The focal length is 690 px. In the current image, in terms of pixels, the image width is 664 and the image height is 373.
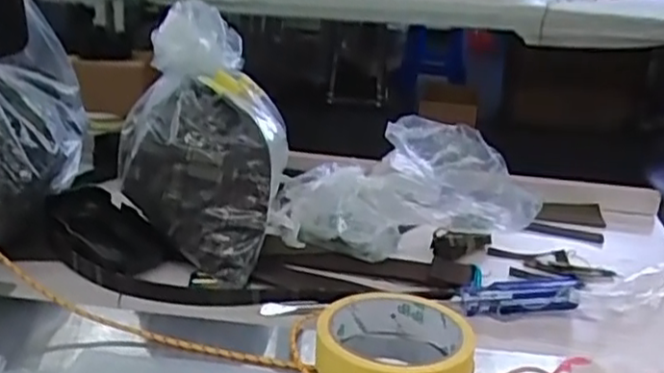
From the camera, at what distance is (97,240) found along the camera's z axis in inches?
21.28

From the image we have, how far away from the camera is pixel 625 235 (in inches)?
25.54

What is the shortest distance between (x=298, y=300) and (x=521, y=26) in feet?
7.013

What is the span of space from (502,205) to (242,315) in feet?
0.767

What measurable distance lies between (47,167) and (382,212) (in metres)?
0.261

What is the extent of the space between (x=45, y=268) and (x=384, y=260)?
25.9cm

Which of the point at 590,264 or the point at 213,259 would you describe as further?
the point at 590,264

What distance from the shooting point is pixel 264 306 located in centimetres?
48.1

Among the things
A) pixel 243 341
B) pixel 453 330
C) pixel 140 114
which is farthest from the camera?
pixel 140 114

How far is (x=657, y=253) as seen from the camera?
61.5 centimetres

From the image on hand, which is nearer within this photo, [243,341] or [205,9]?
[243,341]

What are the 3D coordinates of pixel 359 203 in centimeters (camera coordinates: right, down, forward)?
(2.2, 1.4, 56.0)

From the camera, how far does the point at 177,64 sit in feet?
1.734

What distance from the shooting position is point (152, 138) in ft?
1.628

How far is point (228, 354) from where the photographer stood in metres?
0.422

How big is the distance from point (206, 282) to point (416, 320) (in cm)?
15.6

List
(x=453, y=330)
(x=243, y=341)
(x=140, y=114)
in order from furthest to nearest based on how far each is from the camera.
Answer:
(x=140, y=114) > (x=243, y=341) > (x=453, y=330)

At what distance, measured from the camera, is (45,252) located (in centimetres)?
52.6

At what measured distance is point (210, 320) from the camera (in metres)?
0.471

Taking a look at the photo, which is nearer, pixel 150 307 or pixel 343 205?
pixel 150 307

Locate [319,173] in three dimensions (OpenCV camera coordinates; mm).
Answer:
(-11, -11, 582)

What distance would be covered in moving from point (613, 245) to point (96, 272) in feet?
1.437

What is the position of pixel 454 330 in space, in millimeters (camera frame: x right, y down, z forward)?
(76, 89, 425)
